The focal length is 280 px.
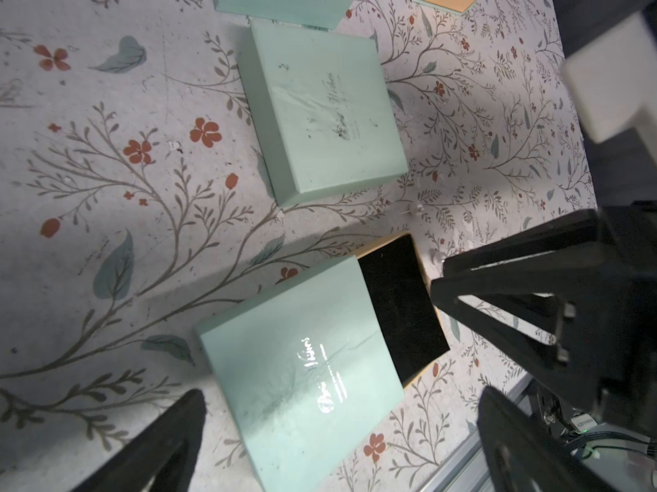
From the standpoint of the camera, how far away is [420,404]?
0.744 feet

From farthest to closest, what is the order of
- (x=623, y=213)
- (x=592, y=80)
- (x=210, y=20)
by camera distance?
(x=210, y=20)
(x=623, y=213)
(x=592, y=80)

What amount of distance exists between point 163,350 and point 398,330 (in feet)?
0.43

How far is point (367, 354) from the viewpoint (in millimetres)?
158

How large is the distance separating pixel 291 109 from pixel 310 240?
3.09 inches

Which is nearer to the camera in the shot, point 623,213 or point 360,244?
point 623,213

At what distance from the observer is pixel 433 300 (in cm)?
14.5

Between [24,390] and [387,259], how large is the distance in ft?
0.59

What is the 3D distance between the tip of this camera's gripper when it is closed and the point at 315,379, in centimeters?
5.0

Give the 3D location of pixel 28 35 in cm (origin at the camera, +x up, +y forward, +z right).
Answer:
(9.1, 13.3, -13.8)

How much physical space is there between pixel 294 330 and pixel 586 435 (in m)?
0.44

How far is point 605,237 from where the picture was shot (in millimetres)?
109

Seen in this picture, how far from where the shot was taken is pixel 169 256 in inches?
5.93

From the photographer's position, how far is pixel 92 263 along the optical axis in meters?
0.14

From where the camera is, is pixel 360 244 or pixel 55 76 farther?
pixel 360 244

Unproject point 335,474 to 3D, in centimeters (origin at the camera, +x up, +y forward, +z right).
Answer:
(-14.2, 18.3, 0.5)

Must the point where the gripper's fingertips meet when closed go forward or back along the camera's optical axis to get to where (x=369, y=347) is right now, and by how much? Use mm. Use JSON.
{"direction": "forward", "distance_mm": 63}

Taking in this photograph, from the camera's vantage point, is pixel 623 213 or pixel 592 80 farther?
pixel 623 213

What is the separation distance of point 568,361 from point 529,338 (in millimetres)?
20

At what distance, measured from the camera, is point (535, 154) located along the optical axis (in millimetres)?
387

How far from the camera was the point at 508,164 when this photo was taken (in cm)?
34.5

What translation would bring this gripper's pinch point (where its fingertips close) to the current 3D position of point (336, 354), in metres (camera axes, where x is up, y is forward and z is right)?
(-0.004, 0.054, 0.000)

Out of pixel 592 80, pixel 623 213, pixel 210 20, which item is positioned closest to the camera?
pixel 592 80

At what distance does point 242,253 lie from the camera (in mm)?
169

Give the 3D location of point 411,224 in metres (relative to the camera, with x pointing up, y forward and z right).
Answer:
(0.018, 0.245, 0.075)

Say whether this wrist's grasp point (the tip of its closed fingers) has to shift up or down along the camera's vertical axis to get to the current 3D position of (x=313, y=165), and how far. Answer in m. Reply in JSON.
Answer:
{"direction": "up", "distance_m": 0.094}

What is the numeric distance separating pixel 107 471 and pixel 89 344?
0.296 ft
